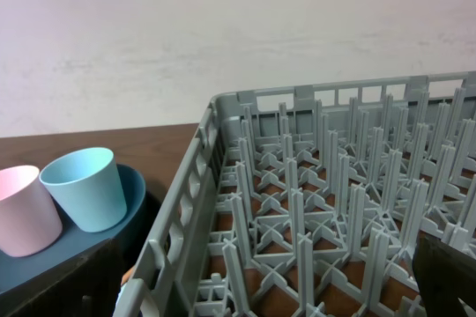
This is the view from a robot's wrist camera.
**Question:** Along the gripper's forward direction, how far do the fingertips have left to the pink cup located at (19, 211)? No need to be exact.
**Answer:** About 7 inches

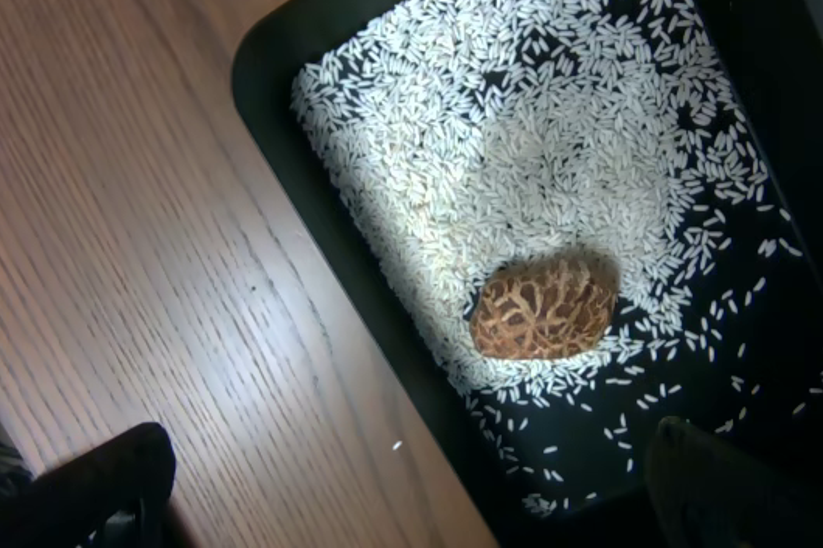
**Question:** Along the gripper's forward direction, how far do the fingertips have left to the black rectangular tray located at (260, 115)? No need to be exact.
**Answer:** About 6 inches

